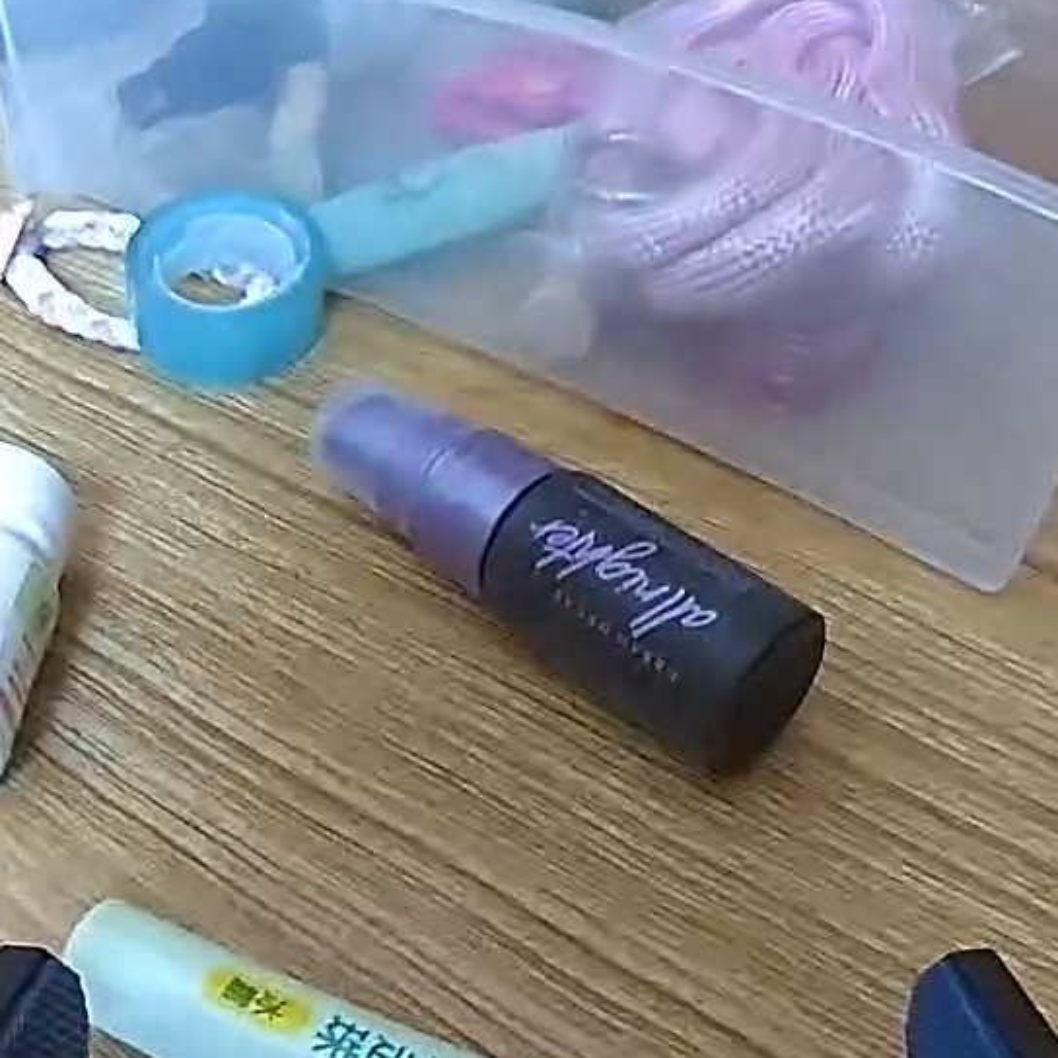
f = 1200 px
**Question:** A robot computes the horizontal offset from the tape roll to the purple cosmetic tube in image pixels, with x increasing rightward. Is that offset positive or negative?
**Answer:** Positive.

**Question:** Would denying that the purple cosmetic tube is to the right of the tape roll be a mistake?
**Answer:** Yes.

**Question:** To make the tape roll as far from the camera as the purple cosmetic tube, which way would the tape roll need to move, toward the camera or away from the camera?
**Answer:** Toward the camera.

**Question:** Would the purple cosmetic tube lead if the tape roll and the purple cosmetic tube got reeled in toward the camera together?
**Answer:** Yes.

**Question:** When handing tools across in bottom-to-top image order, which of the purple cosmetic tube or the tape roll passes over last?
**Answer:** The tape roll.

